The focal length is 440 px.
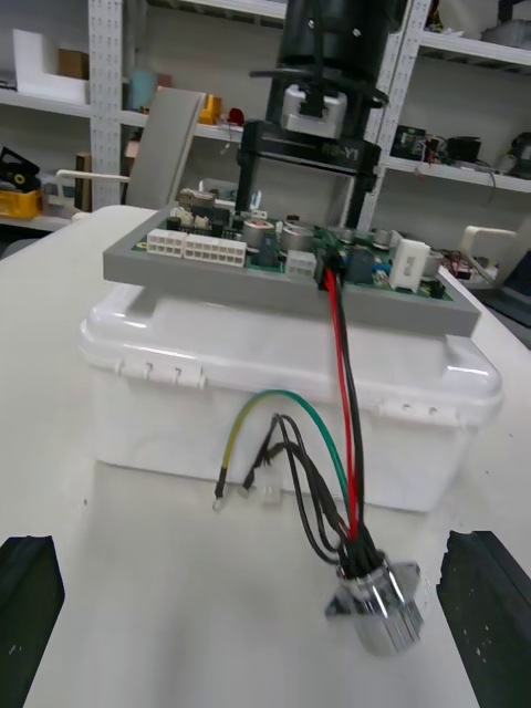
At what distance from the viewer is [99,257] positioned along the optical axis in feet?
2.085

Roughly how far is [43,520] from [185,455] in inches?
3.49

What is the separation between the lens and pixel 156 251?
23.2 cm

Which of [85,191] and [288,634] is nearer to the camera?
[288,634]

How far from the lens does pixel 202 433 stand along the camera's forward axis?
0.276m

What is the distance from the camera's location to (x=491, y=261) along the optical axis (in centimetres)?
179.3

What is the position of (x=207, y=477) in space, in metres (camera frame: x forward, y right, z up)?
(0.288, -0.036, -0.083)

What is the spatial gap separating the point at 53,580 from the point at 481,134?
3134 mm

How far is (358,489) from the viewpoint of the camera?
0.188 m

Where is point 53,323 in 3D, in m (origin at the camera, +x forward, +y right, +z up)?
(0.447, -0.215, 0.030)

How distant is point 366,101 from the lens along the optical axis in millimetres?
331

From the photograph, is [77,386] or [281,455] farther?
[77,386]

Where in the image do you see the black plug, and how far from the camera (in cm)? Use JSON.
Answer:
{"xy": [330, 271], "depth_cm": 22.3}

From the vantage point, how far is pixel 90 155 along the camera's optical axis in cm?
228.6

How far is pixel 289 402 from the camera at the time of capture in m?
0.258

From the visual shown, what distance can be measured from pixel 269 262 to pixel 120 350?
0.098m

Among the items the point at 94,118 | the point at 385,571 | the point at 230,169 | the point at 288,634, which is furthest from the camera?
the point at 230,169

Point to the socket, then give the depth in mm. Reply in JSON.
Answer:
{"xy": [382, 603], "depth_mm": 179}

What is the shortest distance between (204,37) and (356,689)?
2.910m

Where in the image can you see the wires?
(353,386)
